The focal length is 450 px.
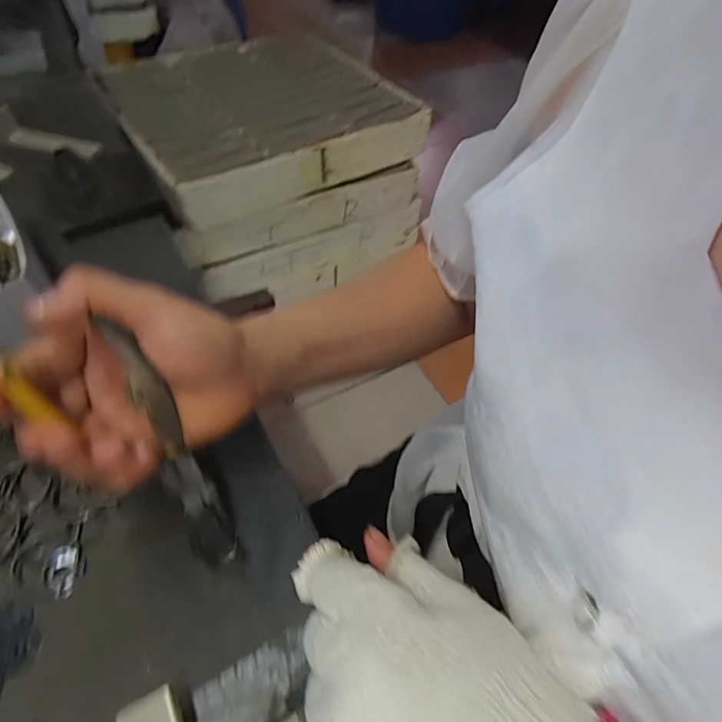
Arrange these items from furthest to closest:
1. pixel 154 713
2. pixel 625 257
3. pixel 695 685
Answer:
pixel 154 713, pixel 625 257, pixel 695 685

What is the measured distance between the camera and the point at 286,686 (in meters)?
0.231

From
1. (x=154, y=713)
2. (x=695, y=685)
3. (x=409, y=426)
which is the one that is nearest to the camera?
(x=695, y=685)

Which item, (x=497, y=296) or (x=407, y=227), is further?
(x=407, y=227)

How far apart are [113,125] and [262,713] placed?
2.794ft

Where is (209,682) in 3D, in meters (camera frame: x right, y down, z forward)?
(-0.078, 0.165, 0.233)

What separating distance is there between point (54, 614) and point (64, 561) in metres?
0.026

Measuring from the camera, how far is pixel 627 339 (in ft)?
0.577

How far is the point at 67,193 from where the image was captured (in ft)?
1.373

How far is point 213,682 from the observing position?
233mm

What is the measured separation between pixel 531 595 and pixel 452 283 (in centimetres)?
20.5

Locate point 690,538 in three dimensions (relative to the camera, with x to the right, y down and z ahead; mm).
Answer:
(111, 60, 153)

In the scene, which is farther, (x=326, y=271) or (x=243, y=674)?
(x=326, y=271)

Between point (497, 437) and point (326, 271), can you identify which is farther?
point (326, 271)

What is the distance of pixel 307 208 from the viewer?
2.794ft

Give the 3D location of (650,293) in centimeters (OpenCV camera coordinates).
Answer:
(11.0, -2.6, 17.3)

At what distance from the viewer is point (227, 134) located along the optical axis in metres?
0.819

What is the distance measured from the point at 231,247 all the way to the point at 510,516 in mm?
737

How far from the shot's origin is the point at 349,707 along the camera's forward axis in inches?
6.42

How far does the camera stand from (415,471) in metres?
0.389

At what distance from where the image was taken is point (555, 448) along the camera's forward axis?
7.25 inches

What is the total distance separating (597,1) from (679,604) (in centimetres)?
24.3

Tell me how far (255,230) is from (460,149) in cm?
57.2
